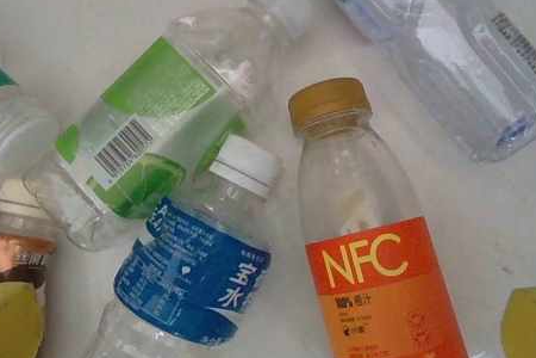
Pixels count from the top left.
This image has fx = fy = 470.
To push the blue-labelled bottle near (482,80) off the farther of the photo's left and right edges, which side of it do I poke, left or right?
right
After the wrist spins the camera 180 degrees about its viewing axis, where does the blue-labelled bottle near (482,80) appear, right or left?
left
